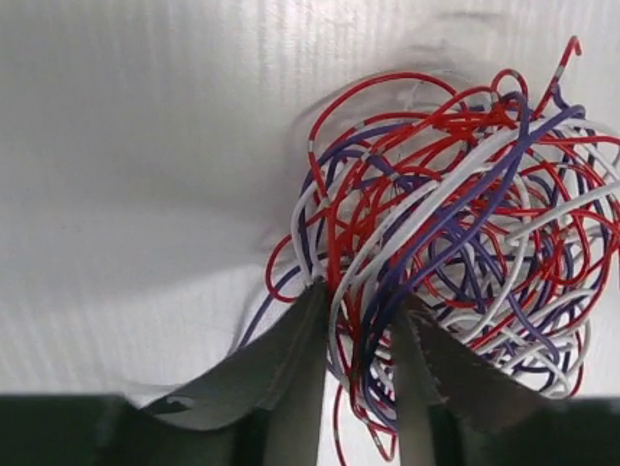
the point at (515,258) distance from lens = 16 centimeters.
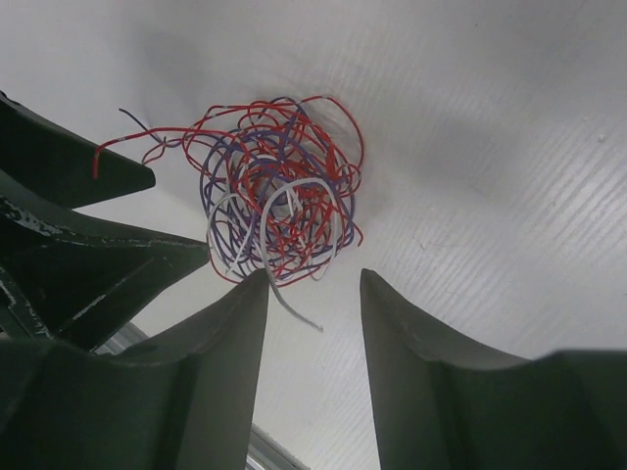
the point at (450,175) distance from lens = 21 centimeters.
